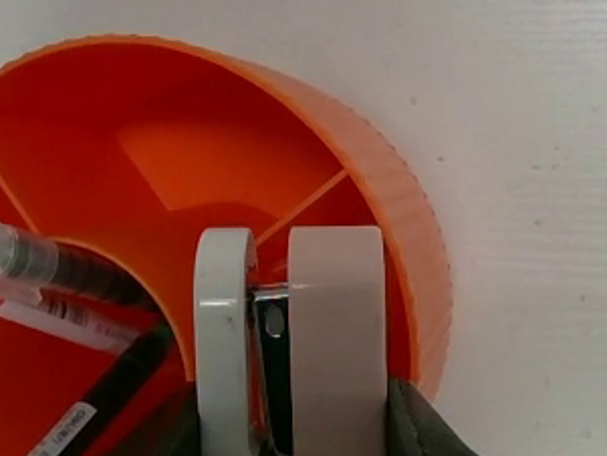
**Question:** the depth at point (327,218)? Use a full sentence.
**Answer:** From the viewpoint of this photo, point (327,218) is 180 mm away.

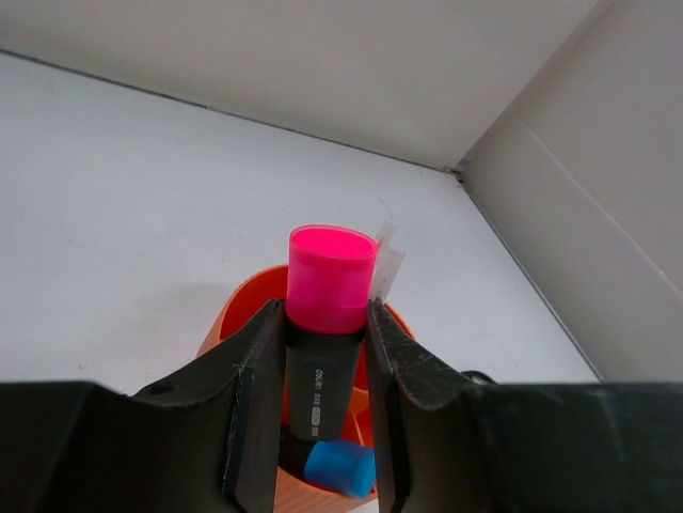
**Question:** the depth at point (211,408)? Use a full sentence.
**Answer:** From the viewpoint of this photo, point (211,408) is 50 mm away.

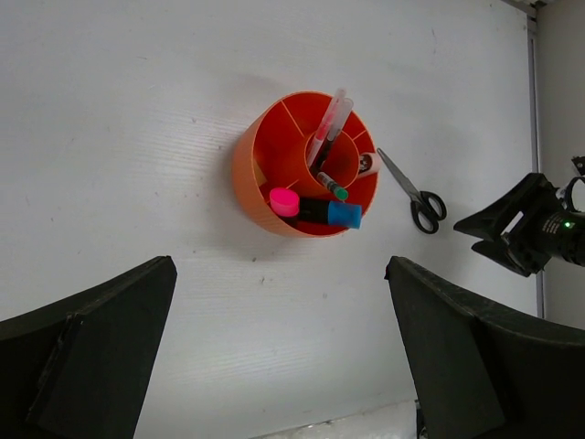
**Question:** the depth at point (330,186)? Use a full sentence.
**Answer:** From the viewpoint of this photo, point (330,186) is 314 mm away.

